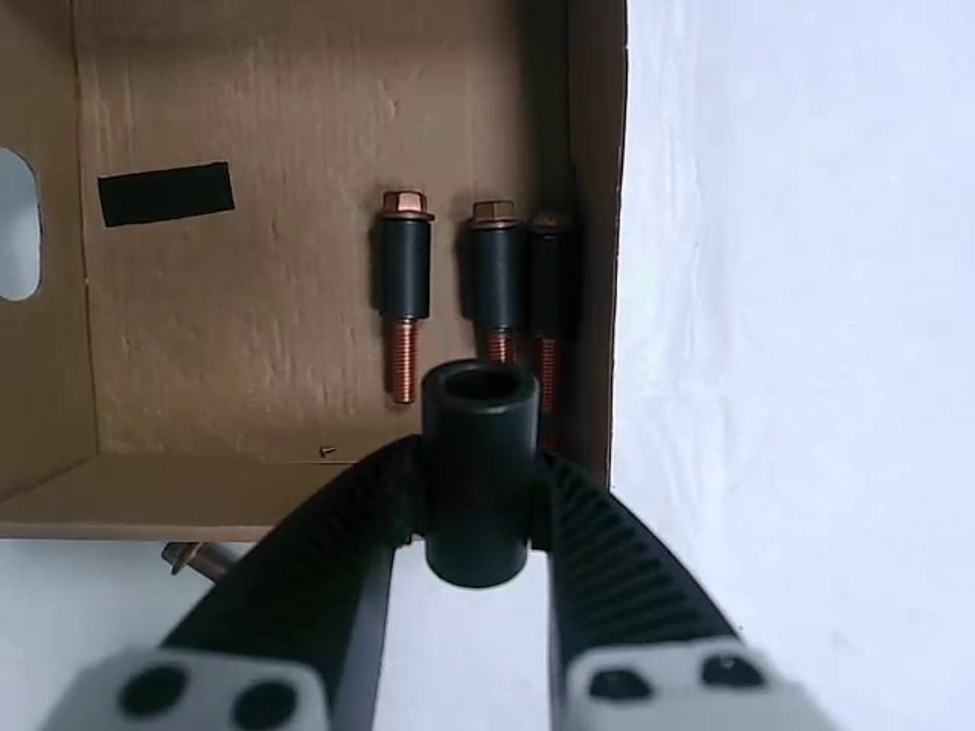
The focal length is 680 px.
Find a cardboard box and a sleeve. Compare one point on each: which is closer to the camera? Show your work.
Cardboard box: at (229, 498), depth ≈ 21.5 cm
Sleeve: at (479, 407), depth ≈ 12.0 cm
Compare the depths: 12.0 < 21.5
Closer to the camera: sleeve
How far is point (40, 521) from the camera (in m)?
0.197
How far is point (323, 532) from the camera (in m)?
0.107
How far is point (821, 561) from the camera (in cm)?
25.4
